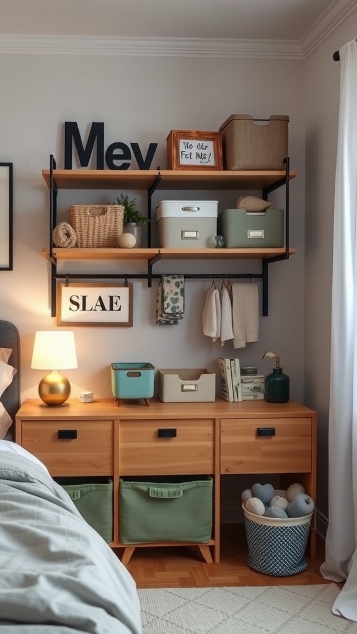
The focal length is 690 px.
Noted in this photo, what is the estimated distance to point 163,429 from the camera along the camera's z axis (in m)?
3.16

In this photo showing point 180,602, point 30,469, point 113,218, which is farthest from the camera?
point 113,218

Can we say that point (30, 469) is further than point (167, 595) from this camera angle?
No

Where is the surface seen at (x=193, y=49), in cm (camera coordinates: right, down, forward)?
(8, -141, 360)

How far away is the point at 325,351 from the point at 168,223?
1011 mm

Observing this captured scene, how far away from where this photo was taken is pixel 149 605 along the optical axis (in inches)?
107

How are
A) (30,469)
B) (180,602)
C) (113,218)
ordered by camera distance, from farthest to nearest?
(113,218)
(180,602)
(30,469)

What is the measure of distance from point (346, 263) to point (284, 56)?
1416 mm

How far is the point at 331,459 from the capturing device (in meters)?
2.99

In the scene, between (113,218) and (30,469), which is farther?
(113,218)

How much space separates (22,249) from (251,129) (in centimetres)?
132

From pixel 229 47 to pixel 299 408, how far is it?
1.91 meters

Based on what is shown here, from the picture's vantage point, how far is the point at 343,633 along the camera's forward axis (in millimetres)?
2508

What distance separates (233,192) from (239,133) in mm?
425

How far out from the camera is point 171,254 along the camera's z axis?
3.33m

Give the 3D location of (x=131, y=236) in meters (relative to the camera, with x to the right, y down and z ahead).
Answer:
(-0.23, -0.38, 3.26)

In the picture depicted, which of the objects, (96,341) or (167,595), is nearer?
(167,595)

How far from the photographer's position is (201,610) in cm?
269

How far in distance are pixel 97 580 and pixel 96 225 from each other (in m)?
2.15

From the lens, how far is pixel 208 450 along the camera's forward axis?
320 cm

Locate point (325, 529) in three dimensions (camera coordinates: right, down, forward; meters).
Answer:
(0.74, 1.07, 3.45)

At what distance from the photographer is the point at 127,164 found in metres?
3.54

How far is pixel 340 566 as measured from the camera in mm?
2951
